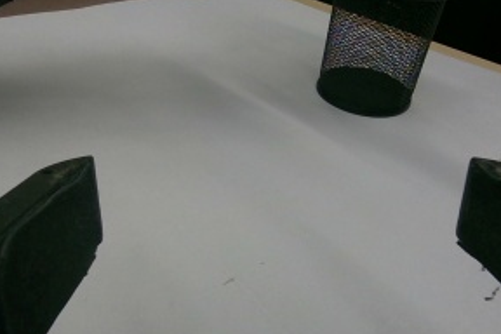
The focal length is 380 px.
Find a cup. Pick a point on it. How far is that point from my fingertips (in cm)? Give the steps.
Where the fingertips would meet: at (276, 169), depth ≈ 11.2 cm
Cup: at (387, 13), depth ≈ 26.0 cm
Ahead = object depth - fingertip depth = 26.0 - 11.2 = 14.8 cm
Right of the fingertips ≈ 8.8 cm
Down from the fingertips ≈ -9.9 cm
Total distance = sqrt(ahead^2 + right^2 + down^2) = sqrt(14.8^2 + 8.8^2 + (-9.9)^2) = 19.9 cm
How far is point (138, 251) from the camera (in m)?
0.19
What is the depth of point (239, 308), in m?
0.17
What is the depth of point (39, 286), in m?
0.07
